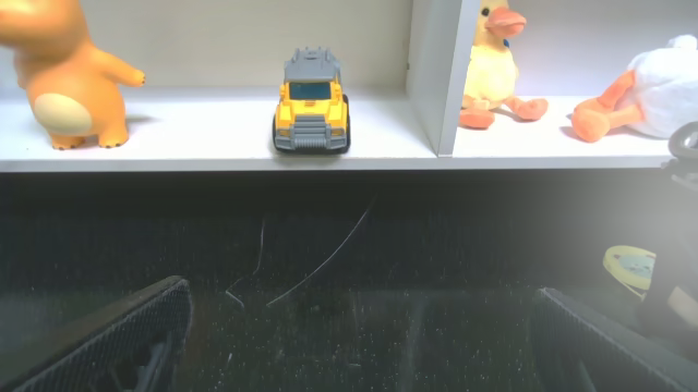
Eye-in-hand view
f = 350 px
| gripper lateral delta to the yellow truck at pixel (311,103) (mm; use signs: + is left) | 37 |
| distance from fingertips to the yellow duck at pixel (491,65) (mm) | 324 |
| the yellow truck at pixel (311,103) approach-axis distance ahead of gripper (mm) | 206 |
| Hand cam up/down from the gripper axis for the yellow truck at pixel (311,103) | up |
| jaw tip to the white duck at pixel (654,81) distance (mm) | 358 |
